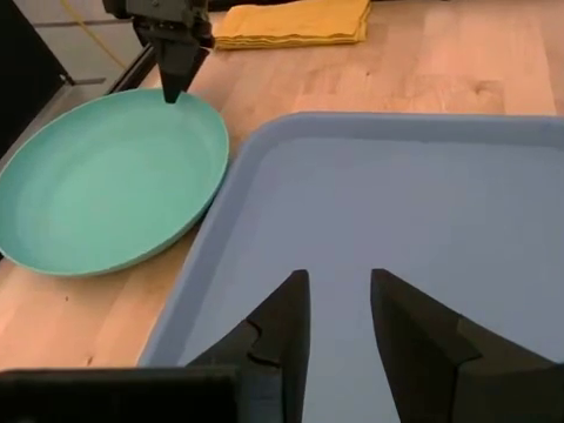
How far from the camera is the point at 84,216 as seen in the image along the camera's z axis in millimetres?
417

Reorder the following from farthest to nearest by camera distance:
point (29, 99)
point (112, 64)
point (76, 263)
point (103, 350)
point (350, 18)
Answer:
point (112, 64)
point (29, 99)
point (350, 18)
point (76, 263)
point (103, 350)

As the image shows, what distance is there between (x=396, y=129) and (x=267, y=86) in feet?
0.648

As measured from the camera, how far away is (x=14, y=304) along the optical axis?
0.369 metres

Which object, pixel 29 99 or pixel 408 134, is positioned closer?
pixel 408 134

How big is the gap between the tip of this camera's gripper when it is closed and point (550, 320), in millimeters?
231

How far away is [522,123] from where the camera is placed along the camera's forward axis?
34.1cm

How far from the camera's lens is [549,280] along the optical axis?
0.270 m

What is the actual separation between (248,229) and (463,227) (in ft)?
0.624

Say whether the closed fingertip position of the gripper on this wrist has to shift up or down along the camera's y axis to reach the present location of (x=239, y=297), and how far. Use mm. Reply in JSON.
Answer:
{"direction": "down", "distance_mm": 52}

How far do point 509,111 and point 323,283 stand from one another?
27.1 centimetres

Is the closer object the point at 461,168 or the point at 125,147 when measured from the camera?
the point at 461,168

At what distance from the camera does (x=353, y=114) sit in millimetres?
399

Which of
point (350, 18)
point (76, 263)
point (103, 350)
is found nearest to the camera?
point (103, 350)

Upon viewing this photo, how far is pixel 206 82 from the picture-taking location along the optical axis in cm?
54.0

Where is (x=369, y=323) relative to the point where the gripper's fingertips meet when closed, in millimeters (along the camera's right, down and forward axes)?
(50, 64, 173)

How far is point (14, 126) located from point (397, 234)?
8.218ft

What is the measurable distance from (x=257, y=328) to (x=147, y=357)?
0.249m

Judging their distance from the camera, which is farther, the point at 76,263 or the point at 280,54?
the point at 280,54

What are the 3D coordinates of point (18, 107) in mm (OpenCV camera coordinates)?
(-1484, -586, 2204)

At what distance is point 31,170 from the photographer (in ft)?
1.454

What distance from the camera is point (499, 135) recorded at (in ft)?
1.157

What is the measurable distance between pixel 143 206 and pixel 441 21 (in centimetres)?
45.9

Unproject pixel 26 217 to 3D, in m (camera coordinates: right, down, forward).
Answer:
(-0.266, 0.007, 0.407)

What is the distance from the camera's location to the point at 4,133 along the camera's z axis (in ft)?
6.995

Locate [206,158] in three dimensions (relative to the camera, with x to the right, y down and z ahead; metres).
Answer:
(-0.083, -0.059, 0.427)

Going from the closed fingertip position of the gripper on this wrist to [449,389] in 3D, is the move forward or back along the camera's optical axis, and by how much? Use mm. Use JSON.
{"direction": "back", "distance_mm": 50}
